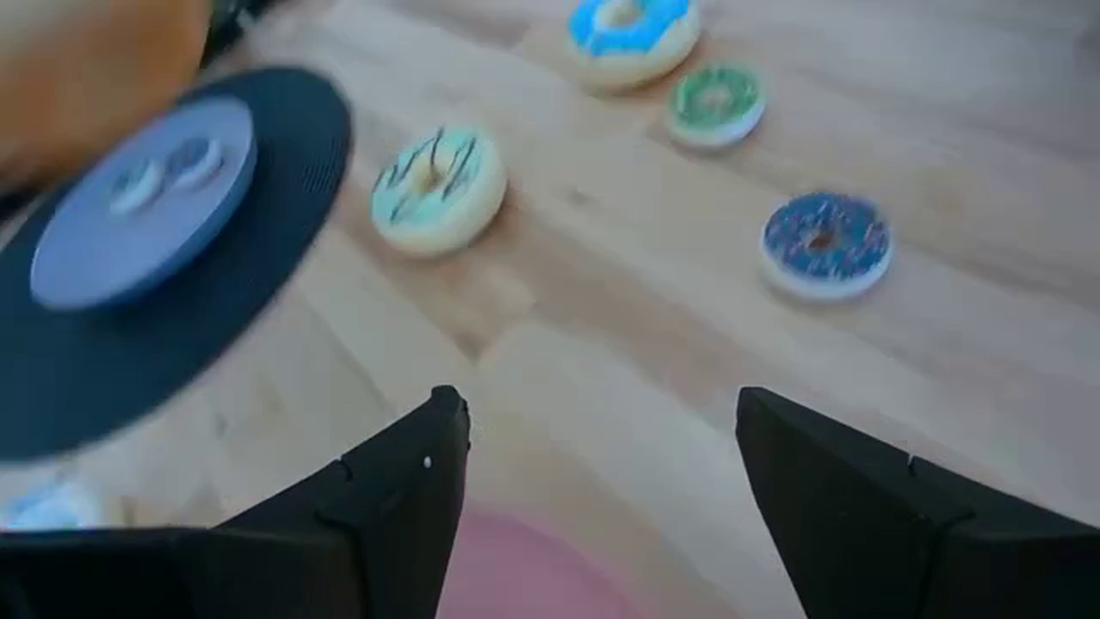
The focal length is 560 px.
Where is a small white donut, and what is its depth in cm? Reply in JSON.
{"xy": [437, 195], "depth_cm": 29.8}
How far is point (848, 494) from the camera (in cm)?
7.3
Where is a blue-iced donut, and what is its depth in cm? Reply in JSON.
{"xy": [827, 241], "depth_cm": 22.2}
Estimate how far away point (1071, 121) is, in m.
0.229
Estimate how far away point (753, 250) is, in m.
0.249
